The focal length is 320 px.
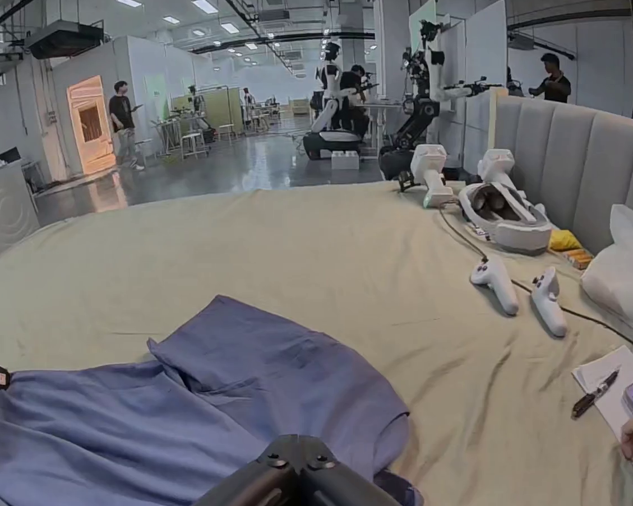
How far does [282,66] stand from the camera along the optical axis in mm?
6716

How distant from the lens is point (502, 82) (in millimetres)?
2113

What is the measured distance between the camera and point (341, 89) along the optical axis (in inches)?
148.53

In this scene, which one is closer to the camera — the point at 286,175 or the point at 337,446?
the point at 337,446

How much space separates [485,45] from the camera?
2.285 meters

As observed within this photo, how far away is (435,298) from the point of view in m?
0.492

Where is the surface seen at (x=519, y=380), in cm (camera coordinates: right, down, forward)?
(26.0, 15.1, 32.7)

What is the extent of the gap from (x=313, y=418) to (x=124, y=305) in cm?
41.2

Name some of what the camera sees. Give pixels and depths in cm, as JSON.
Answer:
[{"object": "lit doorway", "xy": [87, 121], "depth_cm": 596.2}]

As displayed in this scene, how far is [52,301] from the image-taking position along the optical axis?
1.728ft

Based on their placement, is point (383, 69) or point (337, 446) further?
point (383, 69)

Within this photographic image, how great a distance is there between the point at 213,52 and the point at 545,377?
8.359 m

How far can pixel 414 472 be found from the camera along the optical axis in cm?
24.2

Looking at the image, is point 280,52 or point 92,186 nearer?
point 92,186

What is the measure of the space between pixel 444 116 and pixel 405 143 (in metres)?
1.659

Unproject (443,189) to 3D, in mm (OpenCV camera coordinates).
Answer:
(365, -190, 872)

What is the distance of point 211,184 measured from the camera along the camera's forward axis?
3566 mm

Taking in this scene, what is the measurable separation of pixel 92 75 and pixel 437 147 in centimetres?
810.8
